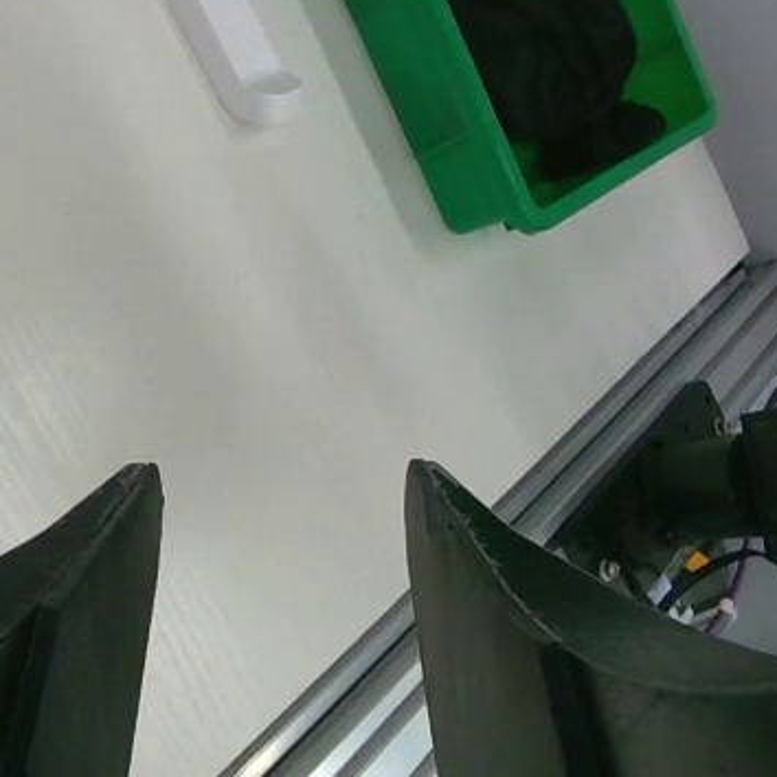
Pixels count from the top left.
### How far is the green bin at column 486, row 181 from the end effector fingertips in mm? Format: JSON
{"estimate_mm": 336}

